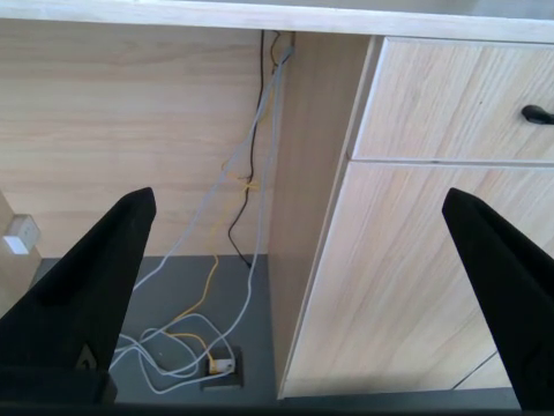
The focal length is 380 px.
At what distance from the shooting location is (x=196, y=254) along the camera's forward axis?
52.30 inches

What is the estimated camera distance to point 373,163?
42.0cm

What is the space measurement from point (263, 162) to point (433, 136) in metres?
0.679

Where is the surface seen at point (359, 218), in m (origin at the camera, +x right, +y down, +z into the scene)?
(0.106, 0.015, 0.484)

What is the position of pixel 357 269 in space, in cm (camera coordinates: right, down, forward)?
(12.1, 9.3, 56.7)

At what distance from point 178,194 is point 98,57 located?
42.1 centimetres

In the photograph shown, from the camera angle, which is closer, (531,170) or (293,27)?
(293,27)

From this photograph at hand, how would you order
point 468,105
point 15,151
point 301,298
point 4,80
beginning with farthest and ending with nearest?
1. point 15,151
2. point 4,80
3. point 301,298
4. point 468,105

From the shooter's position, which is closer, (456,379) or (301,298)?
(301,298)

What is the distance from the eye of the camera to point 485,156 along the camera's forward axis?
16.69 inches

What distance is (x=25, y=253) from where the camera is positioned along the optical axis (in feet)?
3.705

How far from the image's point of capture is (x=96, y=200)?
1.127 meters

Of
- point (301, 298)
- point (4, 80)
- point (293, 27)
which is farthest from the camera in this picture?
point (4, 80)

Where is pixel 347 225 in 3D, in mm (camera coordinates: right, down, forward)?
(93, 25, 494)

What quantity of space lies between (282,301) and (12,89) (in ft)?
2.554

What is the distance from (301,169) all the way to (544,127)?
0.345m

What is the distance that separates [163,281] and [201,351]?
10.70 inches

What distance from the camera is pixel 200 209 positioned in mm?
1176

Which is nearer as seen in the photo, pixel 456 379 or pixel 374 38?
pixel 374 38

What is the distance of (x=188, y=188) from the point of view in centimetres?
111.1

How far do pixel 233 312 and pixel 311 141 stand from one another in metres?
0.777

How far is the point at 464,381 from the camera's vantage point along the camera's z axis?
94.9 cm

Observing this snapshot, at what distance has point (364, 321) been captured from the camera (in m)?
0.689
